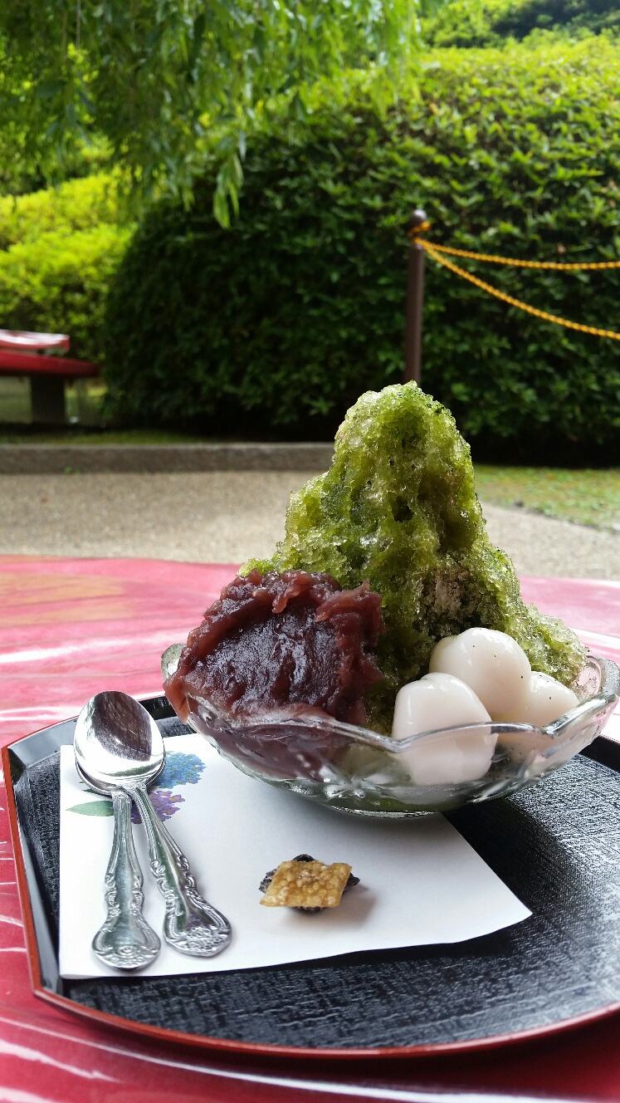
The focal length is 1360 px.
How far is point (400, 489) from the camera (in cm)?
48.6
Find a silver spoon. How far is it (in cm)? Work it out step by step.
Pixel: (129, 772)
Edges: (96, 695), (208, 955)
Span in pixels = sqrt((208 - 96)^2 + (955 - 695)^2) = 283 px
Actual span ≈ 10.0 cm
Depth = focal length * actual span / span in pixels = 1360 * 10.0 / 283 = 48.1 cm
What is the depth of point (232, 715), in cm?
43.1
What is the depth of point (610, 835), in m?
0.451
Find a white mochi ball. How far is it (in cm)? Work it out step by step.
Pixel: (442, 748)
Edges: (422, 678), (462, 781)
Span in pixels = sqrt((462 - 422)^2 + (781 - 678)^2) = 110 px
Actual span ≈ 3.4 cm
Depth = focal length * actual span / span in pixels = 1360 * 3.4 / 110 = 42.0 cm
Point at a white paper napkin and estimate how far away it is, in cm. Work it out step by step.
Pixel: (255, 844)
Edges: (63, 847), (529, 914)
Span in pixels = sqrt((529 - 63)^2 + (914 - 847)^2) = 471 px
Actual span ≈ 14.7 cm
Depth = focal length * actual span / span in pixels = 1360 * 14.7 / 471 = 42.4 cm
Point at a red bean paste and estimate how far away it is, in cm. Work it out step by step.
Pixel: (284, 649)
Edges: (167, 681), (383, 629)
Span in pixels = sqrt((383 - 167)^2 + (681 - 629)^2) = 222 px
Actual span ≈ 7.2 cm
Depth = focal length * actual span / span in pixels = 1360 * 7.2 / 222 = 44.1 cm
